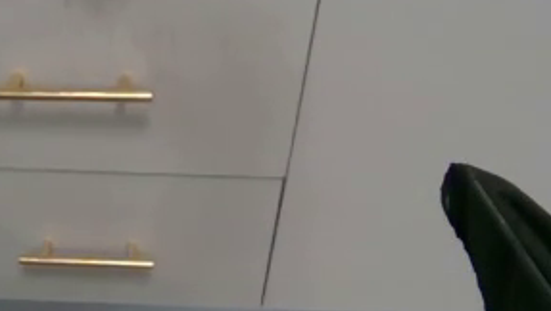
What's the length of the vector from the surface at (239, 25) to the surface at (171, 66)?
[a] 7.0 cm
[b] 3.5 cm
a
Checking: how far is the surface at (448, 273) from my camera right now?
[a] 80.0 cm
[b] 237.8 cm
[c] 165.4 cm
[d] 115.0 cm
a
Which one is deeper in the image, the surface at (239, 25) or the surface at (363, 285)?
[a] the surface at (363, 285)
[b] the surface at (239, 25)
a
